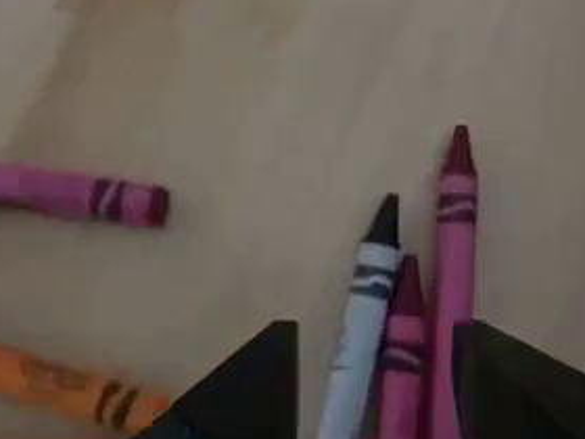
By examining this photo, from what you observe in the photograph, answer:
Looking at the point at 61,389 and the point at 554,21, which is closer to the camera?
the point at 61,389

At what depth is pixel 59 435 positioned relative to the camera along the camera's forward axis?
0.138 m

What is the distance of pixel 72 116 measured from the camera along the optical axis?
5.87 inches

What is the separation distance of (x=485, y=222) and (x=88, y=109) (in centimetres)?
9.1

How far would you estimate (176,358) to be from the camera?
0.142m

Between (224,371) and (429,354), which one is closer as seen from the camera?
(224,371)

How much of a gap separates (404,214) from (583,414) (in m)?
0.082

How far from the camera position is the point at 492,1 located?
0.519 feet

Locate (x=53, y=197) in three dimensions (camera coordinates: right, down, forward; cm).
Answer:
(-4.9, -0.4, 14.0)

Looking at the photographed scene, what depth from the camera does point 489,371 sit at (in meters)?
0.085

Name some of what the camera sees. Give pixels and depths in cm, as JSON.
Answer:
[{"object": "white crayon", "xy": [341, 406], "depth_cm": 13.7}]

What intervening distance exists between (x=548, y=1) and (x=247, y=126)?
0.255 feet

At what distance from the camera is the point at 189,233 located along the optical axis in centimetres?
14.6

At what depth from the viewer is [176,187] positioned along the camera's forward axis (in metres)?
0.148

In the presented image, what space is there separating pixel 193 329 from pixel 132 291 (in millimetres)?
15

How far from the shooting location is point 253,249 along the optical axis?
146 millimetres

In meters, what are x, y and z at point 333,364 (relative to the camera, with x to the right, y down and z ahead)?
(0.009, 0.031, 0.141)
